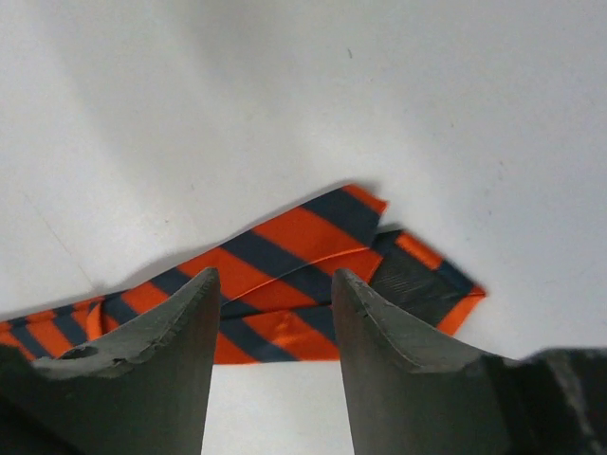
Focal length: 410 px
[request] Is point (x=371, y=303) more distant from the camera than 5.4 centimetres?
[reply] Yep.
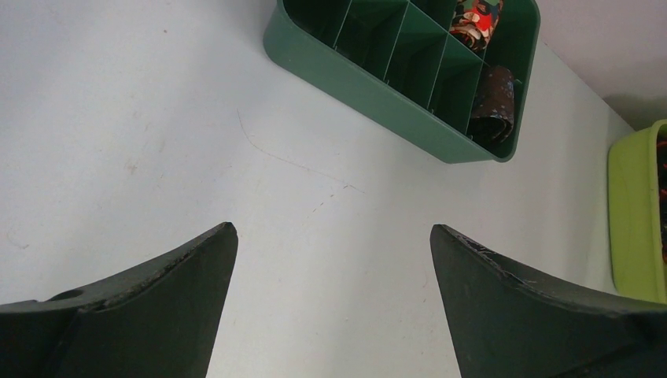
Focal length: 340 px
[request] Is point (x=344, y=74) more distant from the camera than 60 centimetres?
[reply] Nope.
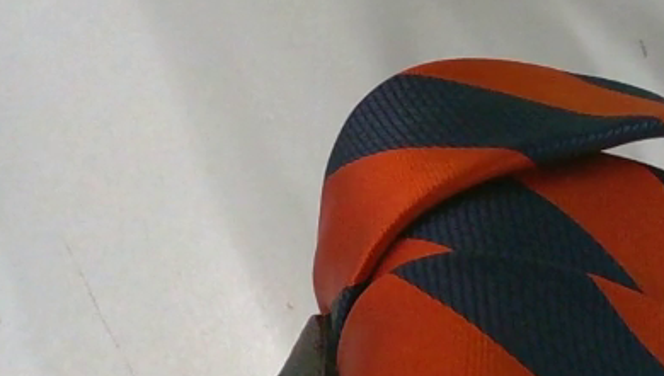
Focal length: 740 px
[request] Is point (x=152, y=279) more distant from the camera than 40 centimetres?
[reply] Nope.
